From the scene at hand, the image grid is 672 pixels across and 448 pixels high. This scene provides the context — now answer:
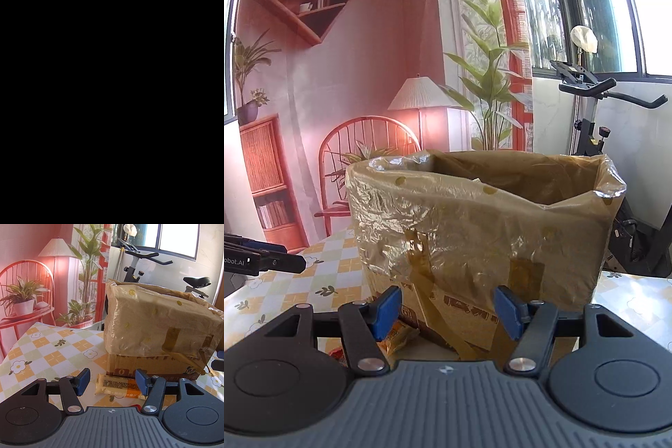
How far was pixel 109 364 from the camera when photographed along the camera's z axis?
0.284 m

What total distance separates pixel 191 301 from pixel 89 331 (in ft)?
1.342

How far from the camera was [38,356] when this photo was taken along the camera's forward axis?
35.4 cm

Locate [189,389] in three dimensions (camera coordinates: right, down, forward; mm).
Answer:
(57, 39, 77)

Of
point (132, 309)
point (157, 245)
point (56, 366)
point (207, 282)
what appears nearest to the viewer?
point (132, 309)

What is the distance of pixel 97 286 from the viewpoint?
102.1cm

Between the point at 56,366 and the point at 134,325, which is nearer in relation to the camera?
the point at 134,325

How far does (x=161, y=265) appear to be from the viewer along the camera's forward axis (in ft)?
3.809

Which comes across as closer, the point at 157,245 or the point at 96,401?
the point at 96,401

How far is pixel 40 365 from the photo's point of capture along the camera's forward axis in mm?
326

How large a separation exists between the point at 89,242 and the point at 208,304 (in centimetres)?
86.0

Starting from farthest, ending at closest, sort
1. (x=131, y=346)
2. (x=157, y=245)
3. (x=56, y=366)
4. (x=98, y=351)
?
1. (x=157, y=245)
2. (x=98, y=351)
3. (x=56, y=366)
4. (x=131, y=346)

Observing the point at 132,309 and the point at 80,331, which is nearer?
the point at 132,309

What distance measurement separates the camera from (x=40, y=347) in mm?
391

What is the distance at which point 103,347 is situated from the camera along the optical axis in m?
0.434

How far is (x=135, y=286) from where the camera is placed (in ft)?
0.651

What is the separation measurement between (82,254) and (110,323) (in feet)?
2.580

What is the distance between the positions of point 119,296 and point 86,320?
0.924 metres

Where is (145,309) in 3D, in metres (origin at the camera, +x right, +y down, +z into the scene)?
(0.057, -0.046, 0.212)

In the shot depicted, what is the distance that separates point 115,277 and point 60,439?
1.696m

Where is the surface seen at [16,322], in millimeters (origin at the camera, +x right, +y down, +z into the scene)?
(-579, -84, 626)

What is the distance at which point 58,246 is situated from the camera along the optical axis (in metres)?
0.600

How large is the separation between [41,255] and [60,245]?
13.6 cm
